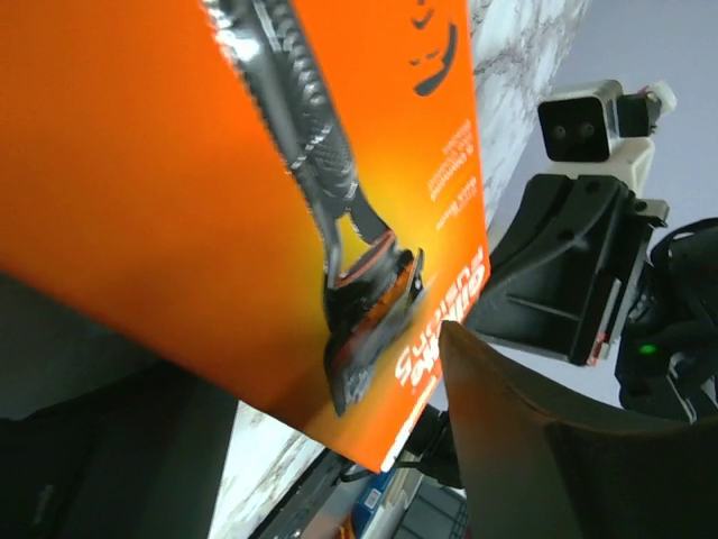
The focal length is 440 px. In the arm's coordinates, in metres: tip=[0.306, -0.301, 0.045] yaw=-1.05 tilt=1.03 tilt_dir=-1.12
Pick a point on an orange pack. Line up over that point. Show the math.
Orange pack: pixel (240, 180)
Where the gripper would land: (343, 330)
Gap right in the picture ≈ -0.021 m
Gap up in the picture ≈ 0.081 m
Picture right, in the arm's axes = (cos(yaw), sin(yaw)) = (cos(-1.05), sin(-1.05)) = (0.498, -0.867)
Picture up, in the arm's axes = (-sin(yaw), cos(yaw)) = (0.867, 0.498)
Move = gap right · picture right + gap up · picture up = -0.021 · (0.498, -0.867) + 0.081 · (0.867, 0.498) = (0.060, 0.059) m
Goal = tip + move = (0.306, -0.301) + (0.060, 0.059) = (0.366, -0.242) m
Length of the move = √(0.060² + 0.059²) = 0.084 m
Lined up before moving (within 0.02 m)? 0.084 ≥ 0.02, so no
